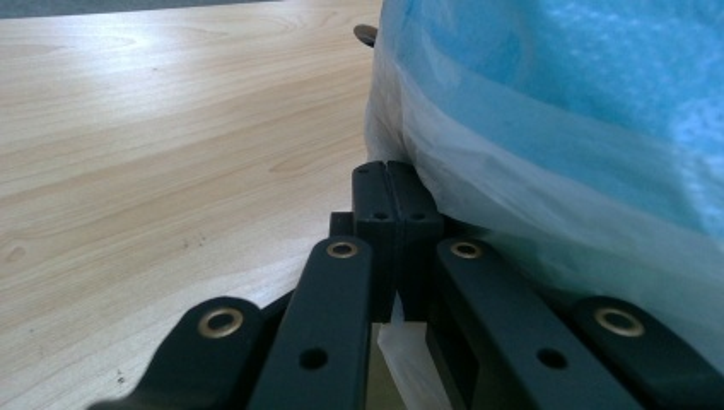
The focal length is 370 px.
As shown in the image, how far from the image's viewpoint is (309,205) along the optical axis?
283 millimetres

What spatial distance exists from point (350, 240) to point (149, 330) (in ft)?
0.587

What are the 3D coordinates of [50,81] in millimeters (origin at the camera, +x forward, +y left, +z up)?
(268, 227, 91)

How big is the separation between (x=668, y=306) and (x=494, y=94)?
0.170 feet

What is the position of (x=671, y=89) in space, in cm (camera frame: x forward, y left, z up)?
(6.0, -5.1, 1.9)

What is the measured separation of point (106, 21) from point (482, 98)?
14.59 inches

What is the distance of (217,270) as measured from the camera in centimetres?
23.2

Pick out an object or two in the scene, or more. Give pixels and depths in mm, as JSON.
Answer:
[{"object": "bag", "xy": [555, 128], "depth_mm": 71}]

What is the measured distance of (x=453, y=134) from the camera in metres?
0.090

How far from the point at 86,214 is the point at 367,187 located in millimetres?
210

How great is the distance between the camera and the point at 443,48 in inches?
3.51

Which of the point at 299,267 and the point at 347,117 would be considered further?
the point at 347,117

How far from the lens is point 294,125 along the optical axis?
0.325 meters

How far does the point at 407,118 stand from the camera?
10.5 centimetres

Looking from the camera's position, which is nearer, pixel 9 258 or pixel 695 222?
pixel 695 222

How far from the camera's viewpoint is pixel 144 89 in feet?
0.958

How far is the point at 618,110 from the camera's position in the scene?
0.206ft

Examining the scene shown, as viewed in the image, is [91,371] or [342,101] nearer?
[91,371]
